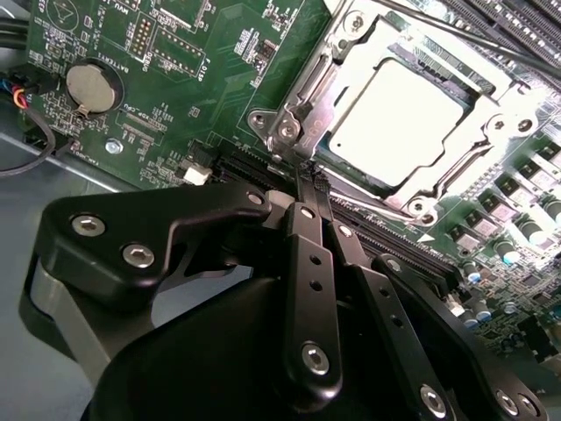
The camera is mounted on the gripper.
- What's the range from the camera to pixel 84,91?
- 14 centimetres
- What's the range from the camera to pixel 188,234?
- 9 centimetres
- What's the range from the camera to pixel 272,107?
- 15 centimetres
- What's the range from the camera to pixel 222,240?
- 11 centimetres
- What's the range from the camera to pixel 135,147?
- 16 centimetres
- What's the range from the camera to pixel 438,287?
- 19 centimetres
